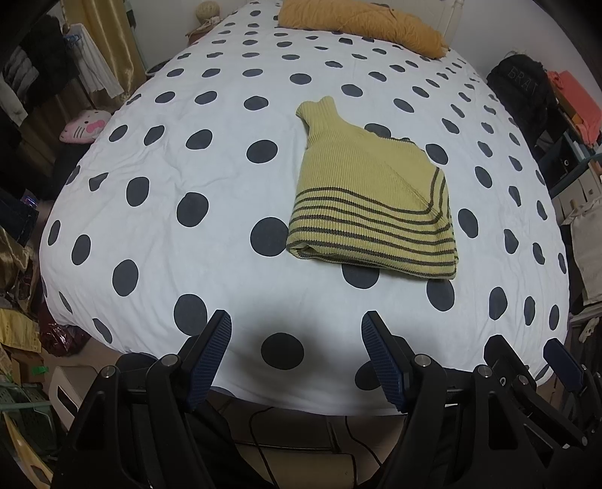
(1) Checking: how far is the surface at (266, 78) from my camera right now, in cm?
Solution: It's 48.9 cm away.
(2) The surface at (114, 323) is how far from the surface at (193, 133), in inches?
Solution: It's about 15.9 in.
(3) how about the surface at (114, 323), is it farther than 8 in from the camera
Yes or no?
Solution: yes
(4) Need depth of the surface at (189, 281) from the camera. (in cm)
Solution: 31.0 cm from the camera.
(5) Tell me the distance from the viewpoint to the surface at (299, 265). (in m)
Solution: 0.322 m, roughly.
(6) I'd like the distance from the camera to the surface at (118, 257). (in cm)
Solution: 31.2 cm, roughly.
